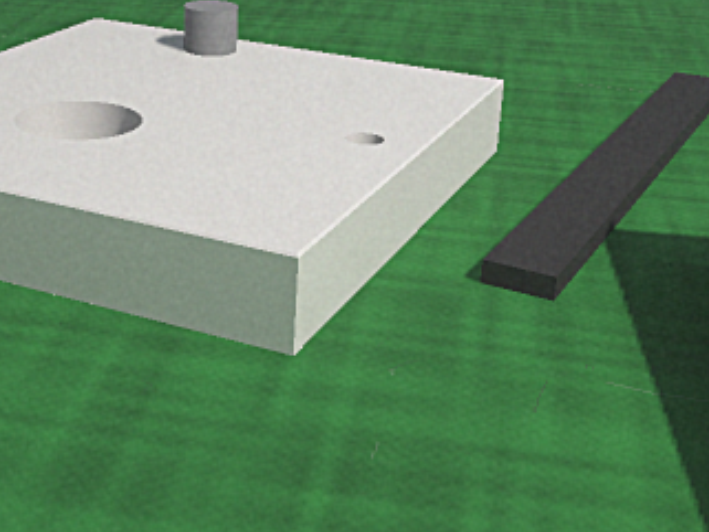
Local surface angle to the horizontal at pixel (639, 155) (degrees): 0
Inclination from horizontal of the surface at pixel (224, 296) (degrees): 90
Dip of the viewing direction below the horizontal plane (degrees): 24
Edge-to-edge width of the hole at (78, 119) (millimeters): 26
